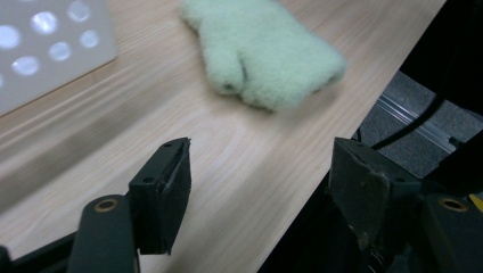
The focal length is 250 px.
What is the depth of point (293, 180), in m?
0.13
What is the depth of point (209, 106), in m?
0.14
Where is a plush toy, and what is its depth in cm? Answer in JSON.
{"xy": [270, 63], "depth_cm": 13.6}
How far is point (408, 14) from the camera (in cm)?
24.6
